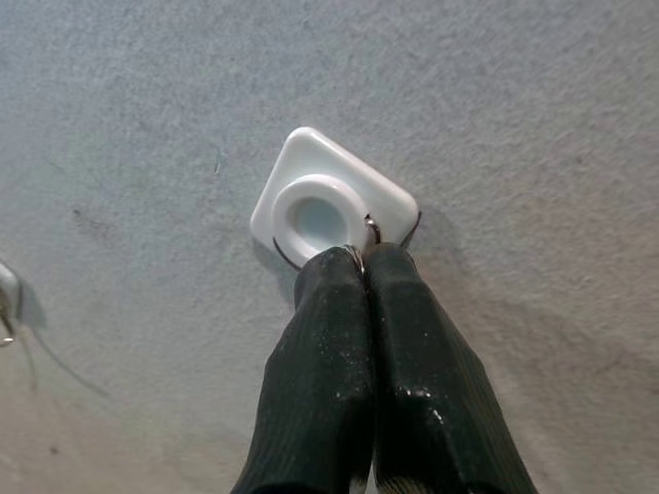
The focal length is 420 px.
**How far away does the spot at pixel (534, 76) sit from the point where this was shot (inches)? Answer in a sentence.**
In this image, the depth of the spot at pixel (534, 76) is roughly 3.3 inches.

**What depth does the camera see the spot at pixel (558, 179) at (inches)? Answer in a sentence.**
The spot at pixel (558, 179) is at a depth of 3.6 inches.

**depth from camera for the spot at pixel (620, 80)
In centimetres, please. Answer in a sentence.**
Looking through the camera, the spot at pixel (620, 80) is about 7.9 centimetres away.

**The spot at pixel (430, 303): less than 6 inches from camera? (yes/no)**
yes

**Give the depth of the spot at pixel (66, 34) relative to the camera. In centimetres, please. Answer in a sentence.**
The spot at pixel (66, 34) sits 13.6 centimetres from the camera.

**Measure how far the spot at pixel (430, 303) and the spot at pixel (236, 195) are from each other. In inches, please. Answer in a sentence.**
In the real scene, the spot at pixel (430, 303) and the spot at pixel (236, 195) are separated by 3.0 inches, point to point.

